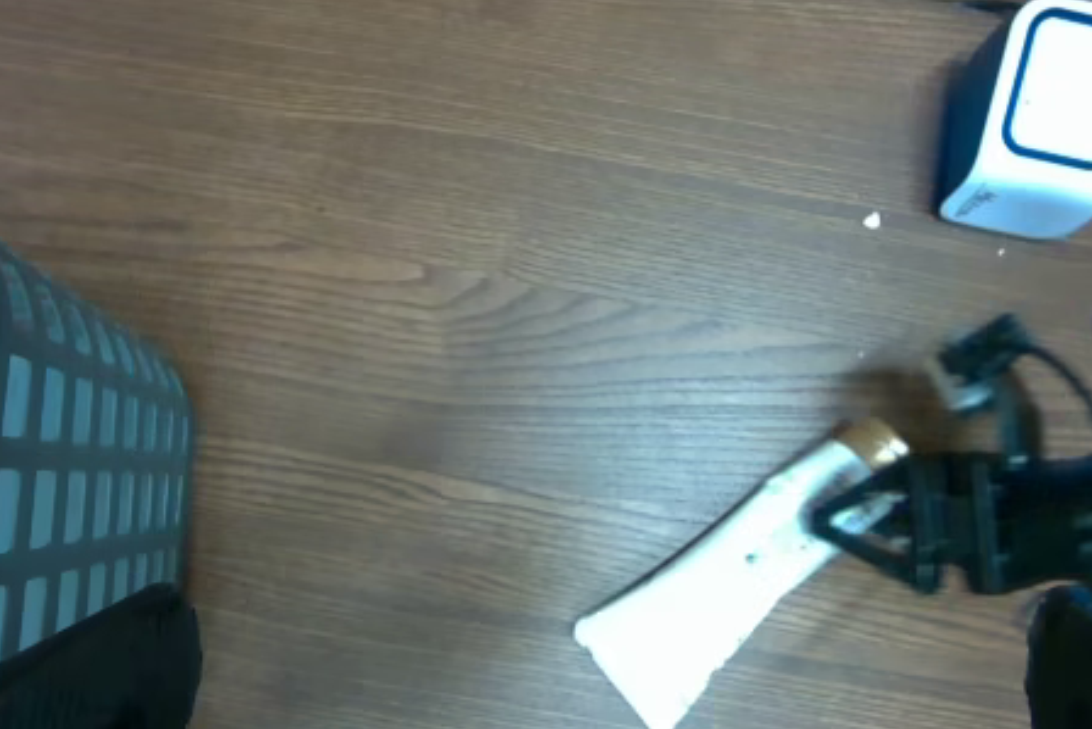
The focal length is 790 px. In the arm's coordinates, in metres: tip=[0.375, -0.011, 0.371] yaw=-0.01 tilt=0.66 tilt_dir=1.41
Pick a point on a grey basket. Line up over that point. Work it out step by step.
Grey basket: at (3, 410)
Going straight down, the gripper lands at: (524, 530)
Error right in the picture: about -0.165 m
Error up in the picture: about 0.042 m
Picture right, in the arm's axes = (cos(yaw), sin(yaw)) = (cos(-0.01), sin(-0.01)) = (1.000, -0.010)
Picture up, in the arm's axes = (-sin(yaw), cos(yaw)) = (0.010, 1.000)
Move = error right * picture right + error up * picture up = -0.165 * (1.000, -0.010) + 0.042 * (0.010, 1.000) = (-0.165, 0.044) m
Target = tip + move = (0.375, -0.011) + (-0.165, 0.044) = (0.210, 0.033) m
Distance to move = sqrt((-0.165)^2 + 0.044^2) = 0.171 m
Already lined up (within 0.02 m)? 0.171 >= 0.02, so no
